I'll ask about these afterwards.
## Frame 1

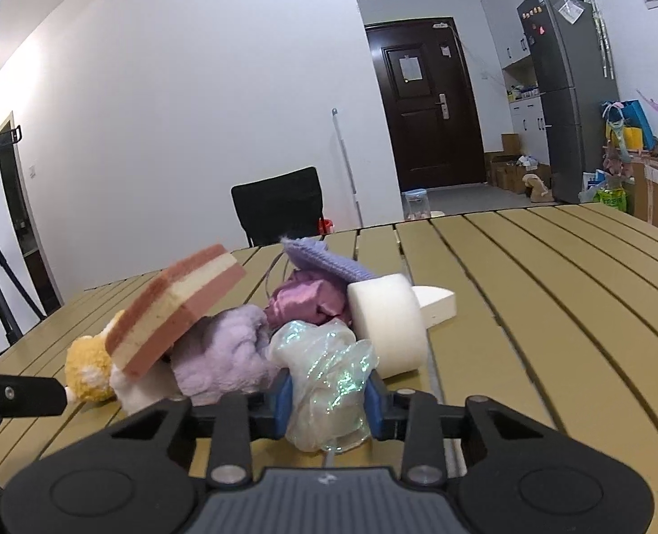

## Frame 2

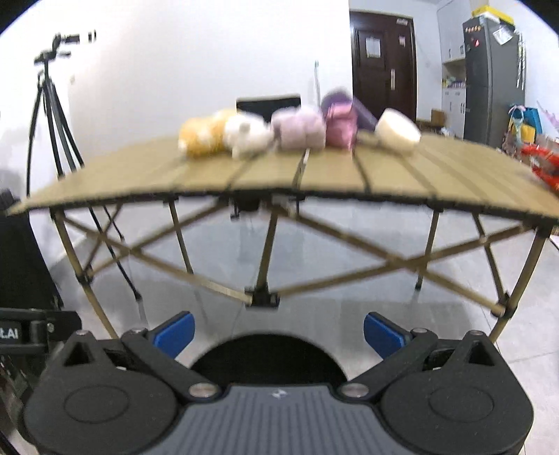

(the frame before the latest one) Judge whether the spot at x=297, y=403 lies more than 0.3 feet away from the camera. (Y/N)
Y
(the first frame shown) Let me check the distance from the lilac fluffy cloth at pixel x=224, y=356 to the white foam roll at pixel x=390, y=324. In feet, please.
Around 0.3 feet, point to point.
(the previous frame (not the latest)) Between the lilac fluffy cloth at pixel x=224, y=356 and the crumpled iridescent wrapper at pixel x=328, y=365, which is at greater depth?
the lilac fluffy cloth
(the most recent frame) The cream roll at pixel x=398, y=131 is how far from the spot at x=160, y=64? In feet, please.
Roughly 7.2 feet in a straight line.
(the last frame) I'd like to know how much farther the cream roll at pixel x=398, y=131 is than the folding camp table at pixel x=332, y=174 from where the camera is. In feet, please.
About 0.2 feet.
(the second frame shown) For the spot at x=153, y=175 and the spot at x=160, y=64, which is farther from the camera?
That's the spot at x=160, y=64.
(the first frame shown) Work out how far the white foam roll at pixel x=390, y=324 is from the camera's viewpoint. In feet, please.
Roughly 0.6 feet from the viewpoint.
